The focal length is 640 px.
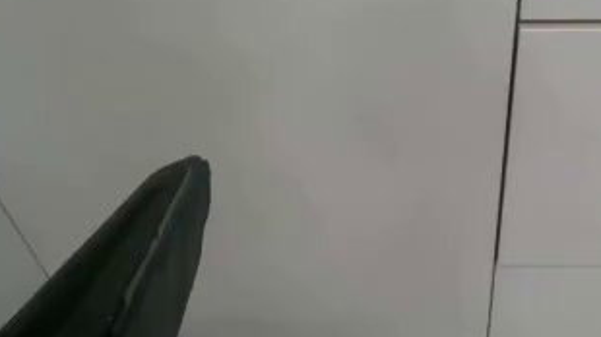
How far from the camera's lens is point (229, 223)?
0.558 metres

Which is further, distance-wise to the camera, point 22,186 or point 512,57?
point 22,186

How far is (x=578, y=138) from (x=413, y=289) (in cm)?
23.1

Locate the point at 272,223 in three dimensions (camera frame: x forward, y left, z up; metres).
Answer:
(0.549, 0.021, -0.047)

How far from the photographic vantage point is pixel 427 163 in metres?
0.470

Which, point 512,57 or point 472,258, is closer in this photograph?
point 512,57

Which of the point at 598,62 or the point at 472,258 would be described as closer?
the point at 598,62

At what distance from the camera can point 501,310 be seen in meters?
0.598

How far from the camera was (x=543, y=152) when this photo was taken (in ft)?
1.439

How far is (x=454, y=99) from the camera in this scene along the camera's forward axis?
42.6cm

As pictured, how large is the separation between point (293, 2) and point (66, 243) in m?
0.336

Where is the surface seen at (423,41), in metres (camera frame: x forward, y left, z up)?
(0.402, -0.080, 0.081)

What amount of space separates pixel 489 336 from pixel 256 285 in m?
0.248

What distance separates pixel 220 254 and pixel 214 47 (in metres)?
0.222

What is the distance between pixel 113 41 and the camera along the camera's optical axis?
0.449 m

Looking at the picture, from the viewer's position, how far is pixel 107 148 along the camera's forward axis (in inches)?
20.47

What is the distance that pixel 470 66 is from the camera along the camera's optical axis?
1.330 feet

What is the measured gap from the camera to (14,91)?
0.493 m

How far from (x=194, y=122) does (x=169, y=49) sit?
6.4 cm

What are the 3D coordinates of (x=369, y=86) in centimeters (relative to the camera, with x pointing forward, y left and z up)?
(43.4, -4.8, 5.6)
